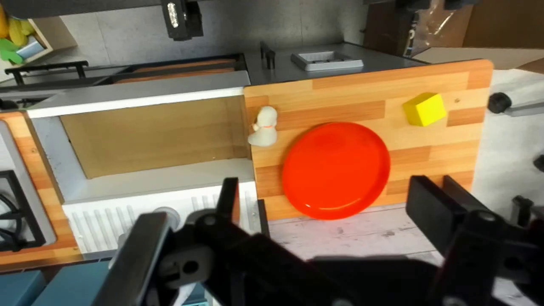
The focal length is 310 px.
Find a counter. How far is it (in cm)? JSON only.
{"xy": [340, 92], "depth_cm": 48.1}
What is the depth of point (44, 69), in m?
0.822
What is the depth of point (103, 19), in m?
0.923
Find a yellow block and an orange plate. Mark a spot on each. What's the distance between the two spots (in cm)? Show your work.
Yellow block: pixel (425, 109), depth ≈ 46.4 cm
Orange plate: pixel (335, 169), depth ≈ 52.5 cm
Gap across the image ≈ 15.3 cm
Depth gap = 52.5 - 46.4 = 6.1 cm
Distance = sqrt(gap across the image^2 + depth gap^2) = sqrt(15.3^2 + 6.1^2) = 16.5 cm
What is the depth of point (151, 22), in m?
0.934
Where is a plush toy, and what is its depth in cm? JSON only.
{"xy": [265, 127], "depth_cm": 44.8}
